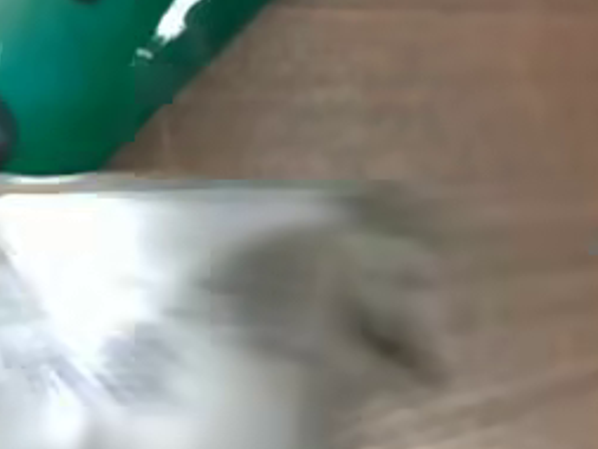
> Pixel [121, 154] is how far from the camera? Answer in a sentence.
Relative to the camera, pixel [121, 154] sits at a depth of 0.148 meters.
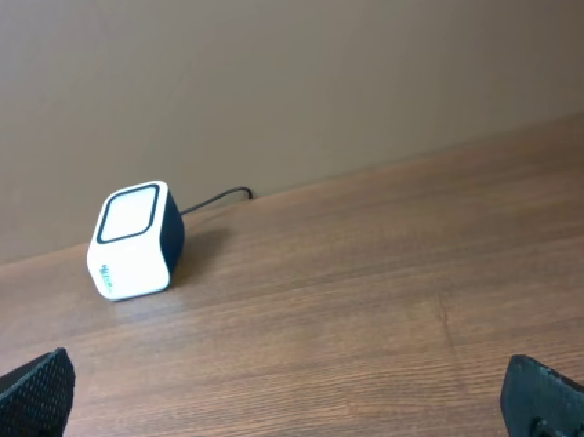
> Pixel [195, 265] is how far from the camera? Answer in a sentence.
Relative to the camera, pixel [195, 265] sits at a depth of 0.522 meters.
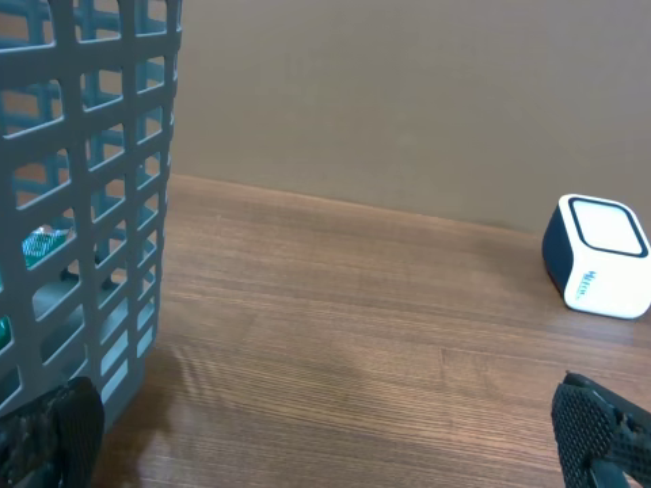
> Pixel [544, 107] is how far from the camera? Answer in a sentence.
Relative to the camera, pixel [544, 107] sits at a depth of 0.540 meters.
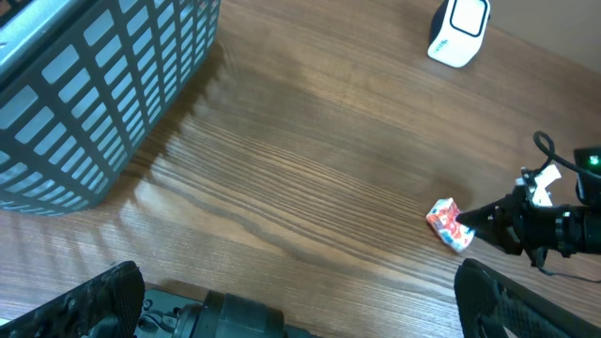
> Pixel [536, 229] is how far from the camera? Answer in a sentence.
Relative to the camera, pixel [536, 229] sits at a depth of 0.378 meters.
